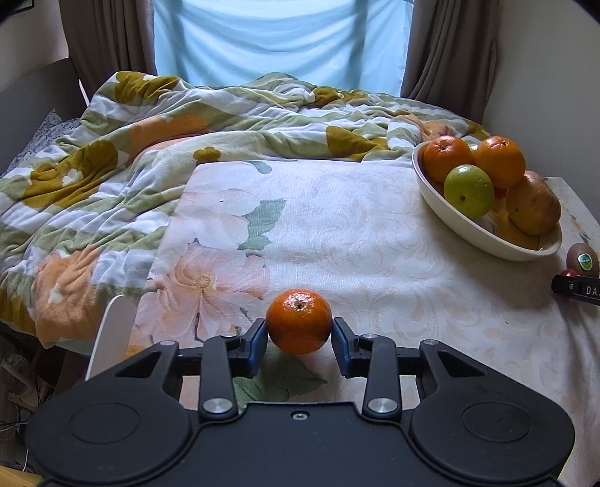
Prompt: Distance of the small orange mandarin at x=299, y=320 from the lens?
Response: 4.9 inches

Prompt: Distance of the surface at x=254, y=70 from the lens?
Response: 45.4 inches

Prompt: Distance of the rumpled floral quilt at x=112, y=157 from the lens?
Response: 24.3 inches

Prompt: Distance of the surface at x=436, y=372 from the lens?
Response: 2.9 inches

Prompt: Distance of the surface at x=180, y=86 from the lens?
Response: 27.5 inches

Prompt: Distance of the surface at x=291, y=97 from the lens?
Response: 34.7 inches

